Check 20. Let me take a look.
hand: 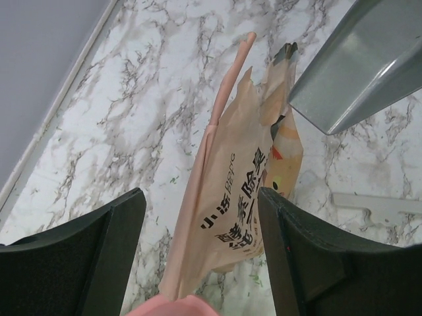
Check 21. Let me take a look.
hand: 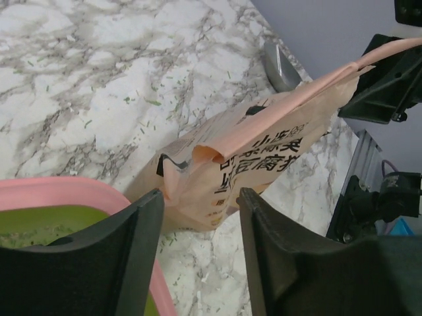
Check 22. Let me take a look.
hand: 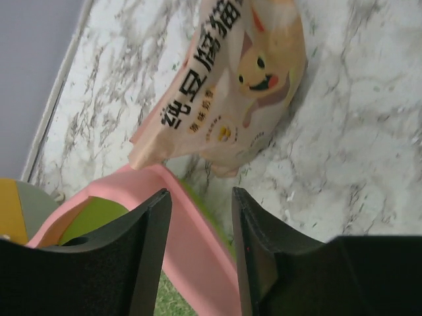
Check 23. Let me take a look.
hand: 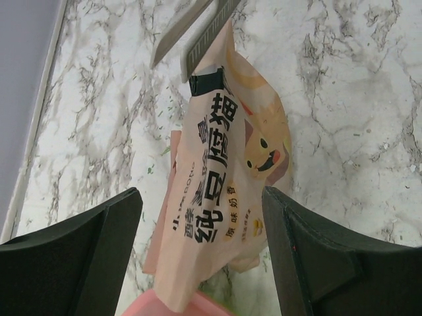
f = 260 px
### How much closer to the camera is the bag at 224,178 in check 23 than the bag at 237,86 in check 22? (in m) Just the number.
0.054

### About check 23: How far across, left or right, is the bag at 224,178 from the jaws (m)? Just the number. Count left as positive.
-0.016

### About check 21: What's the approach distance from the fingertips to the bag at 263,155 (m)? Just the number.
0.088

